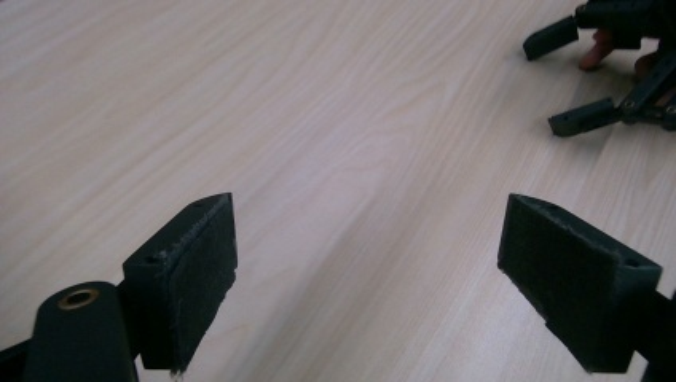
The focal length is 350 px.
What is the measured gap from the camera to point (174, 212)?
227mm

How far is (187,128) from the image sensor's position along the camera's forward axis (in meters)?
0.258

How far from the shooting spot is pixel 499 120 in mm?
279

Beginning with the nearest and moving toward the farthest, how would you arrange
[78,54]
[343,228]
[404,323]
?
[404,323]
[343,228]
[78,54]

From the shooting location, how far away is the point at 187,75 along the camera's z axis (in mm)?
283

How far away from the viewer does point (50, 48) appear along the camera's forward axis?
0.288 metres

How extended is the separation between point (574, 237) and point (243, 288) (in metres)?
0.178

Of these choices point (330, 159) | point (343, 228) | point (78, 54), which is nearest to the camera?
point (343, 228)

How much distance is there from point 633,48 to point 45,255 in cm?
46.4

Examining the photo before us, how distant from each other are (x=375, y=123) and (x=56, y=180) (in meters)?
0.228

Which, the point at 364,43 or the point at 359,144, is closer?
the point at 359,144

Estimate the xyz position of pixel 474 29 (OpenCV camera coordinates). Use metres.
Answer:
(0.131, -0.156, 0.330)

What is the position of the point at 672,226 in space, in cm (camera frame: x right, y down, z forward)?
(23.5, 2.5, 24.2)

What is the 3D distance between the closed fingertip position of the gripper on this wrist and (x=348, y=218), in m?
0.118

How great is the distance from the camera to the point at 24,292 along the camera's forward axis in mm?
199

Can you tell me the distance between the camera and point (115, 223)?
22.1 cm

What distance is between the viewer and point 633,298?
64mm

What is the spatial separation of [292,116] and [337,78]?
0.179 feet

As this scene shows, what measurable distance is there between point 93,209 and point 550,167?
32.4 centimetres

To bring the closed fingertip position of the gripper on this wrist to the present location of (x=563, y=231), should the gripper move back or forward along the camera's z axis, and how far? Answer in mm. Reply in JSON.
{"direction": "back", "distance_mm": 39}

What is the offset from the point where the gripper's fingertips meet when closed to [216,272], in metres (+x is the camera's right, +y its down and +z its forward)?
(-0.039, 0.013, -0.029)

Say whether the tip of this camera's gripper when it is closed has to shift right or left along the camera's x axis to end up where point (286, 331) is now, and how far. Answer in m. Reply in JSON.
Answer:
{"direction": "left", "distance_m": 0.039}

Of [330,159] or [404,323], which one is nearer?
[404,323]

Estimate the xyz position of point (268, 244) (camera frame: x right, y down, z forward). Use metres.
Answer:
(-0.044, 0.034, 0.220)

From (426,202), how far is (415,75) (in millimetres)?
122

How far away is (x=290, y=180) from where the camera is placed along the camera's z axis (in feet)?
0.794
